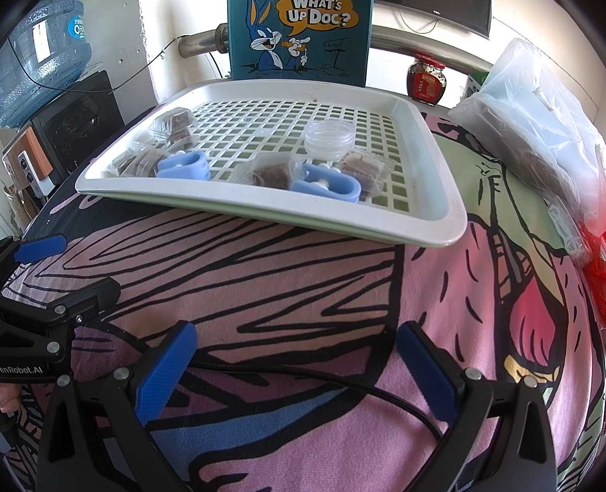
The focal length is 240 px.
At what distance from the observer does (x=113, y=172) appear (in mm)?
163

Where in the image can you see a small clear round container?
(331,135)

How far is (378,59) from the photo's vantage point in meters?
0.434

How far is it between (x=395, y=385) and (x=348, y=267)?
0.070 metres

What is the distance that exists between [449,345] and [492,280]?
0.065 meters

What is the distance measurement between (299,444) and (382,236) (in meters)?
0.103

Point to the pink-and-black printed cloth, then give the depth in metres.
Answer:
[299, 285], 0.128 metres

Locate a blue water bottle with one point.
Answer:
(40, 55)

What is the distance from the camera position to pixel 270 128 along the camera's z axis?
0.728ft

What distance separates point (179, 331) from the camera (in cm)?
8.7

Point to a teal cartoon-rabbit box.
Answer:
(299, 31)

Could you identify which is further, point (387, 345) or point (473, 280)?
point (473, 280)

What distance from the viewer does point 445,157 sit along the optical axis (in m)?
0.225

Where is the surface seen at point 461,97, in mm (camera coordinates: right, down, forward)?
(360, -338, 376)

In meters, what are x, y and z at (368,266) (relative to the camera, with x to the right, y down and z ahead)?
(0.038, 0.012, 0.137)

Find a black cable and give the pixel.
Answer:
[339,380]

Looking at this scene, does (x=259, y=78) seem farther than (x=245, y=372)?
Yes

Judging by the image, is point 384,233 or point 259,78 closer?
point 384,233

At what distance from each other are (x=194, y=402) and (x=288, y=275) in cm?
8.4

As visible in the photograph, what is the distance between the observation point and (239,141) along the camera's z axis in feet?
0.671

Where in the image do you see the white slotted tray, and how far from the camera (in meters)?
(436, 223), 0.111 meters

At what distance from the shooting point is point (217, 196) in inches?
4.57

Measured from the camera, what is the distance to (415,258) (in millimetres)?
140
